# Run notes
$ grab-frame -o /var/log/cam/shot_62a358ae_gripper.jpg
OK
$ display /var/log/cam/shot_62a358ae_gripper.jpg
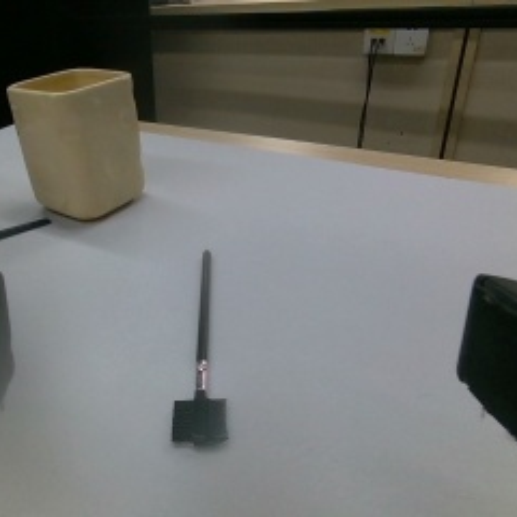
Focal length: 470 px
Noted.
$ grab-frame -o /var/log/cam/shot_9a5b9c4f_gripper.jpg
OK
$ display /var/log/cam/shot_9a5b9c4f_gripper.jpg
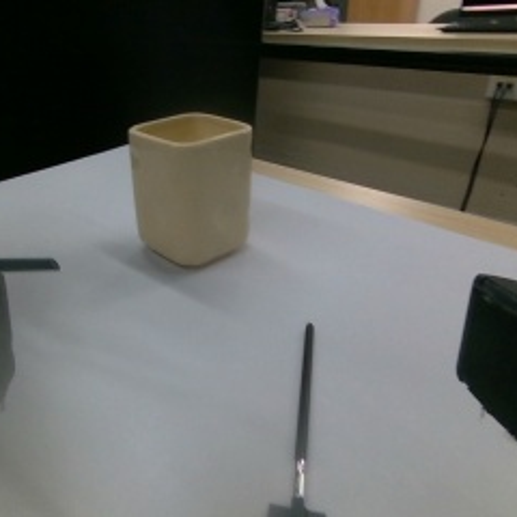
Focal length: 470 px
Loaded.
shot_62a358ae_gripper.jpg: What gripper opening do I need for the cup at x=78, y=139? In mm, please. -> 100
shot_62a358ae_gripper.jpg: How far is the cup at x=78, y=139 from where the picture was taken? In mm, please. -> 361
